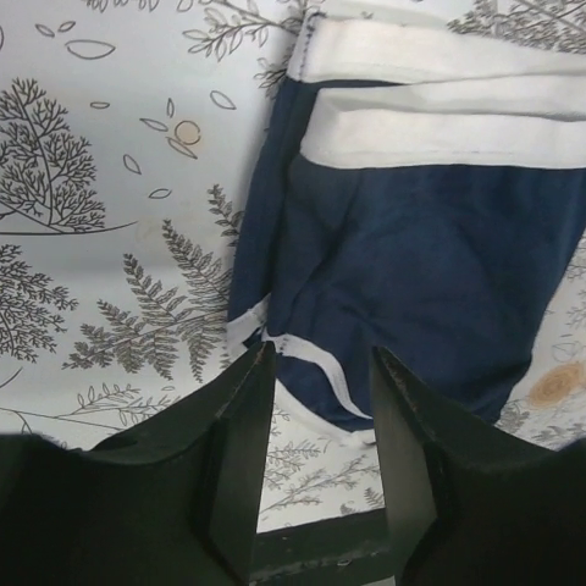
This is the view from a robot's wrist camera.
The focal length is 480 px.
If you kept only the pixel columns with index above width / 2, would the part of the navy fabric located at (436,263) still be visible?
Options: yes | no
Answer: yes
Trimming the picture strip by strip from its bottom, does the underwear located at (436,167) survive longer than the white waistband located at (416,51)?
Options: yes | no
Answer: no
